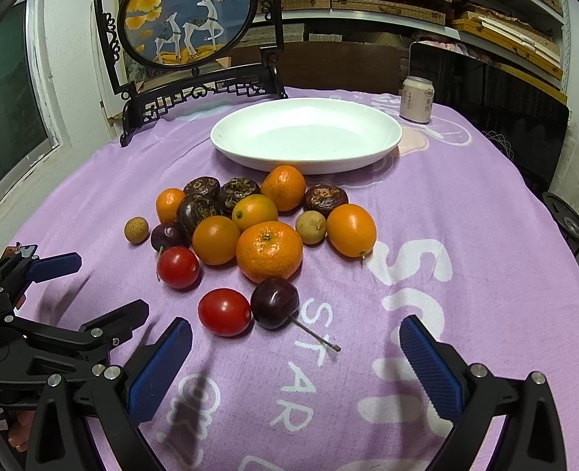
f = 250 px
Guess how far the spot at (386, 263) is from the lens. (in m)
It's 0.176 m away.
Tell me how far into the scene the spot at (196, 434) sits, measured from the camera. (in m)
Roughly 0.098 m.
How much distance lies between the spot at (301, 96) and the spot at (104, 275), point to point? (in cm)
About 54.1 cm apart.
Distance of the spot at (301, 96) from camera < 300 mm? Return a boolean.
false
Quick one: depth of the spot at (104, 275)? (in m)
Roughly 0.185 m from the viewpoint.
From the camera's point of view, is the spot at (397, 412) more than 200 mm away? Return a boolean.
false
